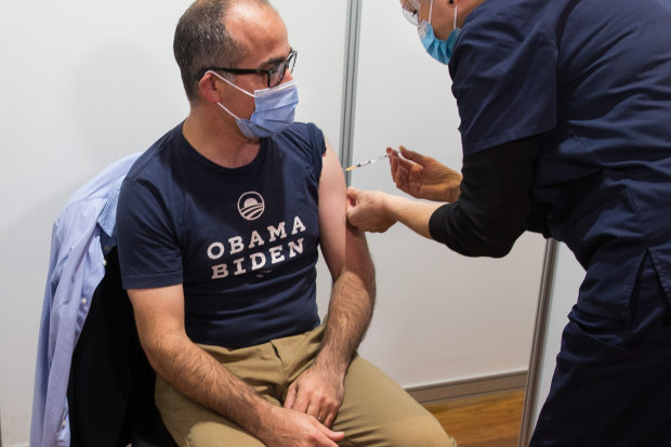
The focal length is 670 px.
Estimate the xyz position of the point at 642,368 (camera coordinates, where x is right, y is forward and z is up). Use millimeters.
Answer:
(517, 1131, -244)

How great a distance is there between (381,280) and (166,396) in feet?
3.55

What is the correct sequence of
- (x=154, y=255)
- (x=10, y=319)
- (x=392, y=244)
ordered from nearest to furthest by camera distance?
(x=154, y=255) → (x=10, y=319) → (x=392, y=244)

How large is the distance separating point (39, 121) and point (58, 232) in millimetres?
479

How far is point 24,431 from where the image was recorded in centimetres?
209

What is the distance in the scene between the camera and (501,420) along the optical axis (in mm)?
2580

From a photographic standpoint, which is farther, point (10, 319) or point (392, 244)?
point (392, 244)

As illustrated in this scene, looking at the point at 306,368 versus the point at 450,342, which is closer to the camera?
the point at 306,368

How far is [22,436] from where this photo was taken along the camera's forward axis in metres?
2.10

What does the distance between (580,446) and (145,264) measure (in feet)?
3.03

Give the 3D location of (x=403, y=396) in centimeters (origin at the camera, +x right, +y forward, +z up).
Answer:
(16, 158, -41)

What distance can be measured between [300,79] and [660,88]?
3.96 feet

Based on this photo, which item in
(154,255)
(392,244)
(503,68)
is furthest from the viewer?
(392,244)

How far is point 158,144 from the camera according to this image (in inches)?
59.9

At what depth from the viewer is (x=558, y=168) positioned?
1128 millimetres

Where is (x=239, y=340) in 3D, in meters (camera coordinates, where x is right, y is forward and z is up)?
(-0.22, 1.56, -0.27)

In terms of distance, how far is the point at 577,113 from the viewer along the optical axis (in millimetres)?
1104

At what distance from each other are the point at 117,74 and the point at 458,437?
5.56 feet

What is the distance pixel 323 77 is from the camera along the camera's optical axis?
2.10 meters

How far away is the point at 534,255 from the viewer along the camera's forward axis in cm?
265

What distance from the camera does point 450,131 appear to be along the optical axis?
2.34 metres

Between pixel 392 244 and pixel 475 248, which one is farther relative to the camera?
pixel 392 244

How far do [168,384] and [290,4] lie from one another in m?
1.15
